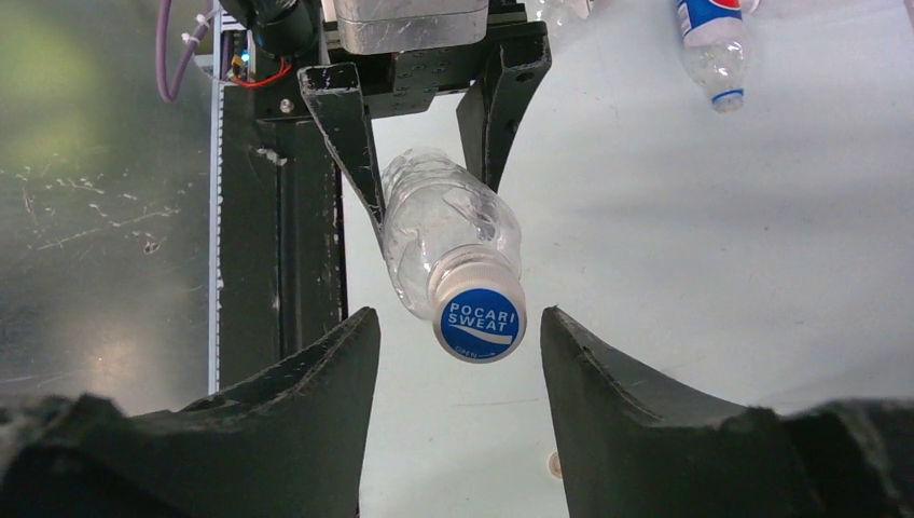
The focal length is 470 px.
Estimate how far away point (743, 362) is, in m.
0.472
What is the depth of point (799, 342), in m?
0.479
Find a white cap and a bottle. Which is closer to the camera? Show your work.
White cap: pixel (478, 299), depth ≈ 13.8 cm
Bottle: pixel (715, 37), depth ≈ 50.2 cm
Compare the depths: 13.8 < 50.2
Answer: white cap
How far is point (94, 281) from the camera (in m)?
0.454
